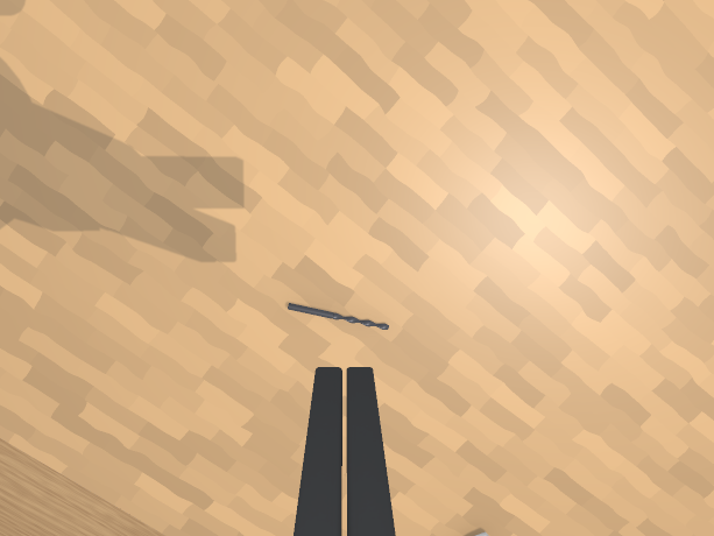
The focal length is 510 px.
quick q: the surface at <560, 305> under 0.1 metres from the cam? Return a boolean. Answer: False
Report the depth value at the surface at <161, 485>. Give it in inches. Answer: Depth: 10.5 inches.
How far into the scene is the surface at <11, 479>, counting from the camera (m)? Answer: 1.223 metres.
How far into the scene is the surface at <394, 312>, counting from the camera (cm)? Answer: I'd say 24.6 centimetres.
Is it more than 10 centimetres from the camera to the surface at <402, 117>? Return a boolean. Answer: True
